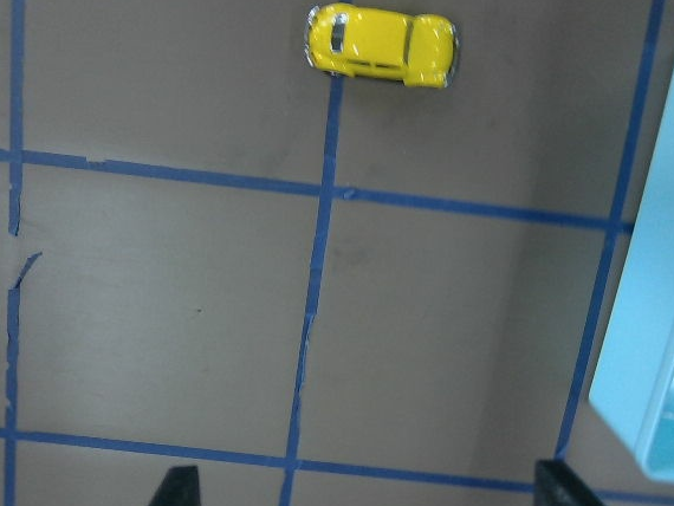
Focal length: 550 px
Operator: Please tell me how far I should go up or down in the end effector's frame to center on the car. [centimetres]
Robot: Up: 20.6 cm.
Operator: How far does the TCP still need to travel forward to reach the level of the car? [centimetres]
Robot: About 25.2 cm.
